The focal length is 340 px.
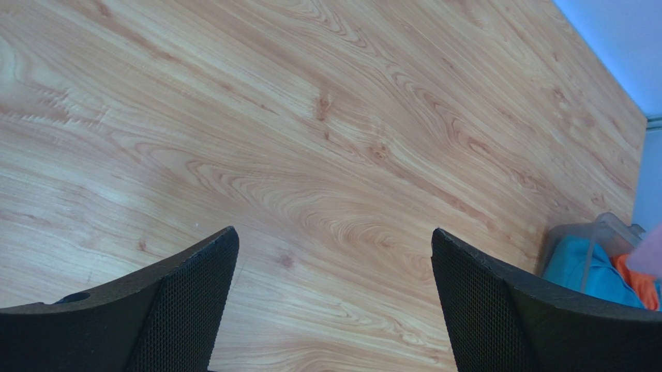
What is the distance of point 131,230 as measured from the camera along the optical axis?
0.916 feet

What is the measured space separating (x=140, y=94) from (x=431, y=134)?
0.338 m

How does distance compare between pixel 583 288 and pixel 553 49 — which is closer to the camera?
pixel 583 288

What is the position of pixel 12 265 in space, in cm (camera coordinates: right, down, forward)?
(-23.6, 5.5, 24.2)

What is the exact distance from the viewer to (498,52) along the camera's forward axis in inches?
20.66

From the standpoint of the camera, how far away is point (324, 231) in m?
0.368

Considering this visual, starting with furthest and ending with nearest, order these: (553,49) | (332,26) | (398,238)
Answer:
(553,49) > (398,238) > (332,26)

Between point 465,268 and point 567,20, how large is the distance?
2.439ft

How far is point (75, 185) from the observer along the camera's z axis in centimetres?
26.1

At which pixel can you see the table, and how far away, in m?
(311, 116), 0.364 m

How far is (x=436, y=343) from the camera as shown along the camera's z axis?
1.472 ft

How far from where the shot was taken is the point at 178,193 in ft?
0.976

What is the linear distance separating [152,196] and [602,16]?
2.631 ft

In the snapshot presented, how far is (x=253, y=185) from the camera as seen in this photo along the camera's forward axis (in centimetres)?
33.1

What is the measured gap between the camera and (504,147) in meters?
0.528

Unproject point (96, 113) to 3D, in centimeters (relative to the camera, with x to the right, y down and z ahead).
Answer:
(-19.3, -6.1, 26.9)

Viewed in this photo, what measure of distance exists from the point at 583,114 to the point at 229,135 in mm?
683

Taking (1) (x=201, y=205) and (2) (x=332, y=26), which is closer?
(1) (x=201, y=205)
